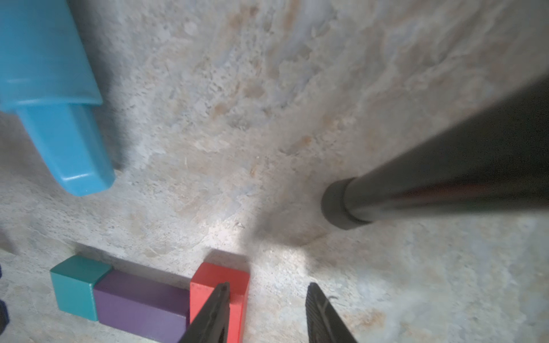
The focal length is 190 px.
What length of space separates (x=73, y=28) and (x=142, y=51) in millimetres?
24

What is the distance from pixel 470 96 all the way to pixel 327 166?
2.31 inches

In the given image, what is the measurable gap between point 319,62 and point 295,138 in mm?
31

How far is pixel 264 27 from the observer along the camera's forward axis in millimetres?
80

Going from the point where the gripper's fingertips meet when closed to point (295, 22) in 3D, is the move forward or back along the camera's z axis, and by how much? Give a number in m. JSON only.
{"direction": "back", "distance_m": 0.017}

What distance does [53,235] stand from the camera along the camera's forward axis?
5.16 inches

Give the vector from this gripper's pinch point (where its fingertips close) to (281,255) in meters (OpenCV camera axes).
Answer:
(0.007, -0.011, 0.013)

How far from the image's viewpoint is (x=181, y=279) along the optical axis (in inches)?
4.86

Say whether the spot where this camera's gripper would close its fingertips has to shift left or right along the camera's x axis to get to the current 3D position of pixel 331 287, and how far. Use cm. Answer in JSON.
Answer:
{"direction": "right", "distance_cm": 3.6}

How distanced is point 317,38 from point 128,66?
8.6 centimetres

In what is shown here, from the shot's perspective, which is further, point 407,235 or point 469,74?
point 407,235

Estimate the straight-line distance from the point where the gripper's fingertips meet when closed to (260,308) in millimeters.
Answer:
38

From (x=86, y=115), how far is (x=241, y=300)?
10.7 cm

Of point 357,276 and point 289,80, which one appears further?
point 357,276

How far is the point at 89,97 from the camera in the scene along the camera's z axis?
0.081 metres

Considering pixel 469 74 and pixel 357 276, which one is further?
pixel 357 276

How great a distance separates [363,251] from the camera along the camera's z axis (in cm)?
10.0

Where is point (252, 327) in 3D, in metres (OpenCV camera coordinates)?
(-0.009, 0.092, 0.128)

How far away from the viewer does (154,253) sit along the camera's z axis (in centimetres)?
12.1

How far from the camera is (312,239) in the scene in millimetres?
103

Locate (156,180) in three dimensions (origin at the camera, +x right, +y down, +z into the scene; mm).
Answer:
(-61, 0, 106)

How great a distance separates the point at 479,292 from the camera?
3.74 inches

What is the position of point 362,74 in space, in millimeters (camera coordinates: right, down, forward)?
(40, -40, 79)

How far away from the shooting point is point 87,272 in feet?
0.398
